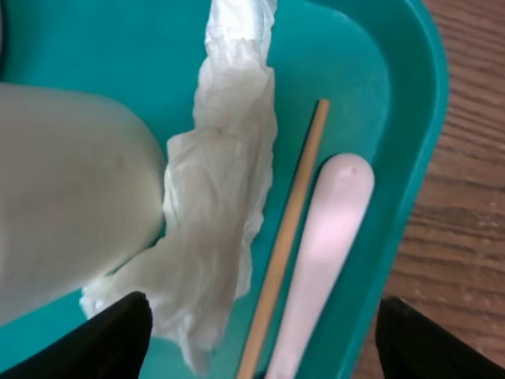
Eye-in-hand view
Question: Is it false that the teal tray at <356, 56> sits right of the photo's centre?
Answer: no

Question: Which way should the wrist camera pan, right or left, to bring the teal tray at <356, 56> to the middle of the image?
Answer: right

